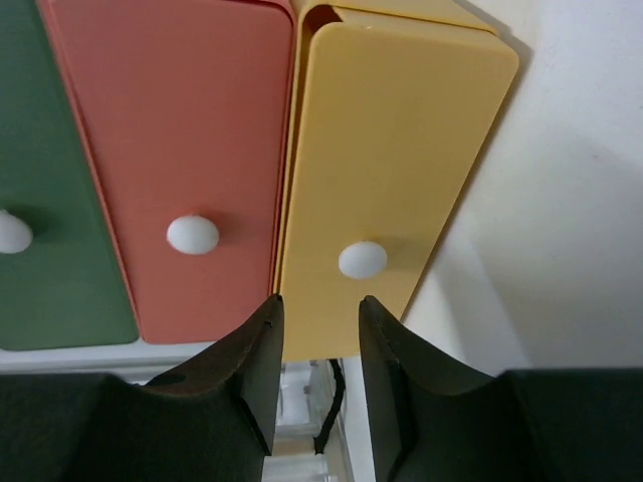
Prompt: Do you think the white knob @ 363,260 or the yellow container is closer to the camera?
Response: The yellow container.

